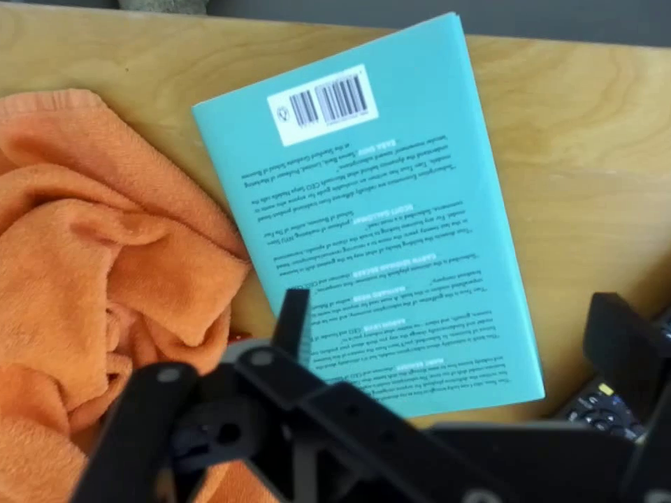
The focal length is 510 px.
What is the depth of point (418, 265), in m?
0.308
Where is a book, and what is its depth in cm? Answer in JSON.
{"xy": [349, 144], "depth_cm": 28.8}
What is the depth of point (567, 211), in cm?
30.8
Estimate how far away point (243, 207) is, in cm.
31.5
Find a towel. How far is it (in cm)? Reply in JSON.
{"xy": [75, 266], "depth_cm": 29.9}
